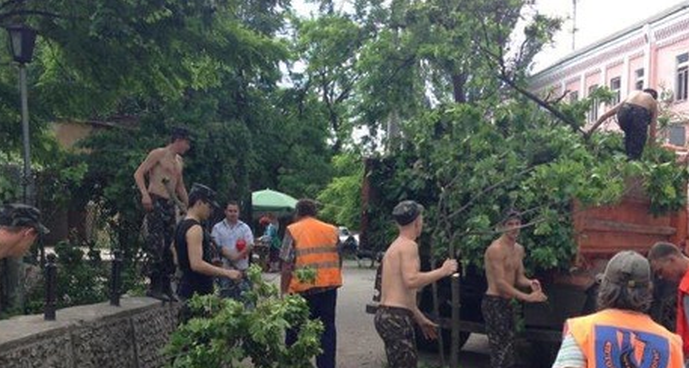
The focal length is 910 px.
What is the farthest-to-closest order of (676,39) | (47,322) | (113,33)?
1. (676,39)
2. (113,33)
3. (47,322)

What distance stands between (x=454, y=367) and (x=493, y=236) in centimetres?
208

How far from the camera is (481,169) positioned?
6821 millimetres

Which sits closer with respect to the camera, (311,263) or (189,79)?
(311,263)

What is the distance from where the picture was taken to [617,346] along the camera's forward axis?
10.5ft

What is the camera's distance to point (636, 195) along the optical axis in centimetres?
855

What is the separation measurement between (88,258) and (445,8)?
5.83m

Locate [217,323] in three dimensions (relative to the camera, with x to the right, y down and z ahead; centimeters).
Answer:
(-94, 103, 680)

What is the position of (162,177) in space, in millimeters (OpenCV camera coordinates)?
(-1754, -65, 8869)

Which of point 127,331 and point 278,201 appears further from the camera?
point 278,201

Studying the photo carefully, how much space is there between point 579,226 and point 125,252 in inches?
245

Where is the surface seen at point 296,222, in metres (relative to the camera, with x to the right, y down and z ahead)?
(-0.44, 0.35, 8.46)

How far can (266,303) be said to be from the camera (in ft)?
23.2

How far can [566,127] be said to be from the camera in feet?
28.0

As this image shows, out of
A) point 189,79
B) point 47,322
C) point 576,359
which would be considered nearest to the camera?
point 576,359

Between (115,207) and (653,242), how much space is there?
7.20 metres

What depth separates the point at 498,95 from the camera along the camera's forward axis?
8941 mm

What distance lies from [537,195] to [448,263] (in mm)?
1673

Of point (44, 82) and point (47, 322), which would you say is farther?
point (44, 82)

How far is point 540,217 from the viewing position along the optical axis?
682cm

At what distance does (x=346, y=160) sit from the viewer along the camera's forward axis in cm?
2190

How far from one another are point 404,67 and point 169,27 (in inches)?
211

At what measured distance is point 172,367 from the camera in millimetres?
7009
